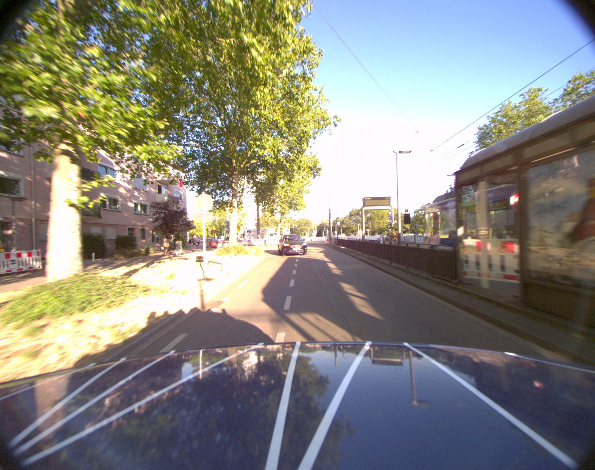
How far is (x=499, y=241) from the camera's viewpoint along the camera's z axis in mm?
6537

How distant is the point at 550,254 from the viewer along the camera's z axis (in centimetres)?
293

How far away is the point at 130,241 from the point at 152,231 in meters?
6.23

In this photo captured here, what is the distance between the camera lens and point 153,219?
25.2 meters

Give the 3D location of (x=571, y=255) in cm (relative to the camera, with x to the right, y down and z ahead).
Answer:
(352, 24, 270)

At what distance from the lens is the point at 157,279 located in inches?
309

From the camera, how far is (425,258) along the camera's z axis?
602 cm

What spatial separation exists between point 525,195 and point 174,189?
34140 mm

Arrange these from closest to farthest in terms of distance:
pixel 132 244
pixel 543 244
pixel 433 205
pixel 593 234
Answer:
pixel 593 234 → pixel 543 244 → pixel 433 205 → pixel 132 244

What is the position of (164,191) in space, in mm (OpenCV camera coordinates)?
(-17718, -6117, 27611)

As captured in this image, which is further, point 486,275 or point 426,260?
point 426,260

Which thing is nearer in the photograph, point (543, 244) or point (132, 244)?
point (543, 244)

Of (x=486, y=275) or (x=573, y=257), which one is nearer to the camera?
(x=573, y=257)

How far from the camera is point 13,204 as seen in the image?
42.9 ft

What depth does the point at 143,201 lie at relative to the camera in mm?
23578

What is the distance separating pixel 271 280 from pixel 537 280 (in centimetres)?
661

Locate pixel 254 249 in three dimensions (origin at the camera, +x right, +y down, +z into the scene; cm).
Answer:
(-465, 132, 2225)

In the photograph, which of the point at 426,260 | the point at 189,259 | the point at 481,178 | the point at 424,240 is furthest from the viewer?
the point at 189,259

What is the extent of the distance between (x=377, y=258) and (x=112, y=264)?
1601 centimetres

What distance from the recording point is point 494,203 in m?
6.68

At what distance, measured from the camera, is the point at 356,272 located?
8.49 meters

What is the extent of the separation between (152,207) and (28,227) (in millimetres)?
9502

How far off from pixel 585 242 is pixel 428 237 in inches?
333
